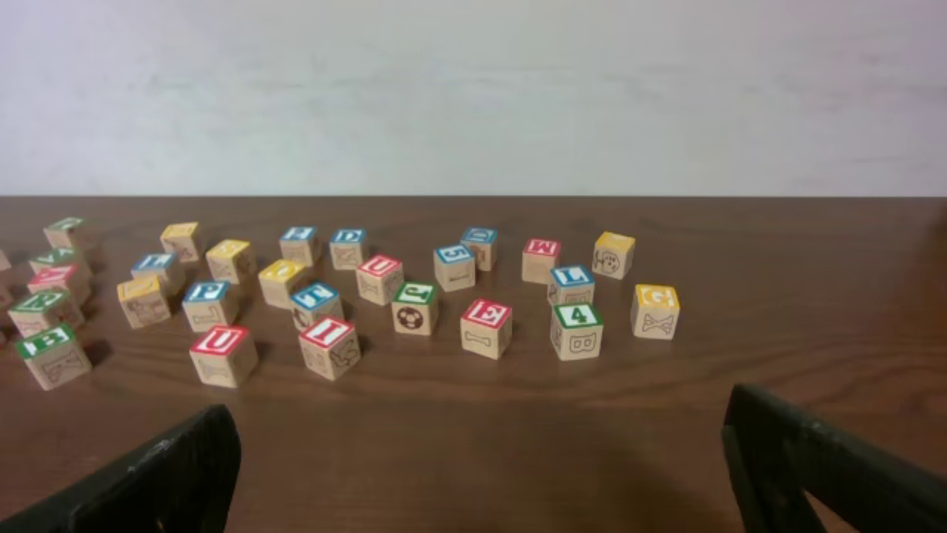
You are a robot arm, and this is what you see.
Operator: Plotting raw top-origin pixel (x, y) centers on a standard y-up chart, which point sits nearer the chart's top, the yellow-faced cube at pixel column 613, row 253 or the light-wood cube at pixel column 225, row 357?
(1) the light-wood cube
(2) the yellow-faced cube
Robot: 1
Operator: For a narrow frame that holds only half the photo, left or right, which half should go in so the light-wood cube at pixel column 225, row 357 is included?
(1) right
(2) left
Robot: 2
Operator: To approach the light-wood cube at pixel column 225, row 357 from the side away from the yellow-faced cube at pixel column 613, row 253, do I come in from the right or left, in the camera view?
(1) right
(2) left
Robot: 2
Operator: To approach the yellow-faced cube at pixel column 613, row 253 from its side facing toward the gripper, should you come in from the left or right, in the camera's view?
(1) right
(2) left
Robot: 2
